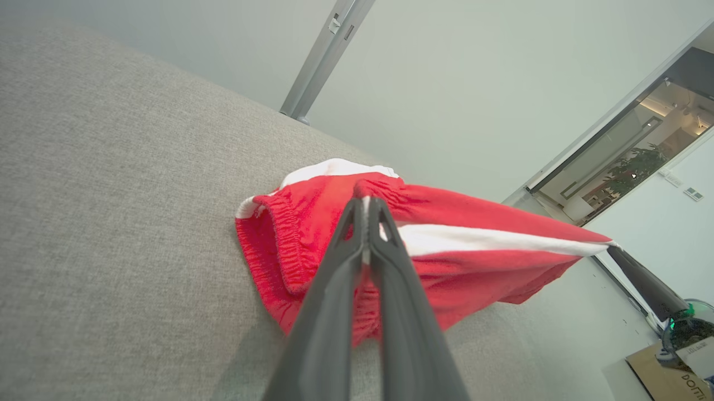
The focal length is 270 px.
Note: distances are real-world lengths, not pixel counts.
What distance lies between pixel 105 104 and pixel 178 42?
17.37 inches

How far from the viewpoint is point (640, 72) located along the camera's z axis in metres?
0.898

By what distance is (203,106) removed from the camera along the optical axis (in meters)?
0.291

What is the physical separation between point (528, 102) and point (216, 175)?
98.7 cm

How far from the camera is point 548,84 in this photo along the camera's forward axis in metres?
0.849

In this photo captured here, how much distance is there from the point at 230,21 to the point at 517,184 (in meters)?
1.144

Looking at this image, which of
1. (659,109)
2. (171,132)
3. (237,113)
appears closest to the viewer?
(171,132)

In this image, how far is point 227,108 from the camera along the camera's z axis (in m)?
0.319

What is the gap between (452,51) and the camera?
71.4cm

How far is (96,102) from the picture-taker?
0.208 m

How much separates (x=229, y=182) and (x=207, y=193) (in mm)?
23

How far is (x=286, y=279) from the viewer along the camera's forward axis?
0.577ft

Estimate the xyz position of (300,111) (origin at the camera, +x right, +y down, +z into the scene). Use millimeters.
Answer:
(-148, -215, 729)

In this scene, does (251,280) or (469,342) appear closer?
(251,280)

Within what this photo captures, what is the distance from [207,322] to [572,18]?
105.9 centimetres

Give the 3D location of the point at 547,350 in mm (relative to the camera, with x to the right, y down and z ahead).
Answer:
(266, 221, 365)

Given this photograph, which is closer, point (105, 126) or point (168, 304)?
point (168, 304)

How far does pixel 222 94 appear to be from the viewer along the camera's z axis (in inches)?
13.40

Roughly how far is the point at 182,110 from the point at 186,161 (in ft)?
0.254

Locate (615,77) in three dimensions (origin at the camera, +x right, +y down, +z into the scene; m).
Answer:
(0.891, -0.392, 0.889)

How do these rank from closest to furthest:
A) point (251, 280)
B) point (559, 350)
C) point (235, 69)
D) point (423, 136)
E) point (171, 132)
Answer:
point (251, 280), point (171, 132), point (559, 350), point (235, 69), point (423, 136)

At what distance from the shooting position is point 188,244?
17.3 centimetres

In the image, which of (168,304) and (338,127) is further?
(338,127)
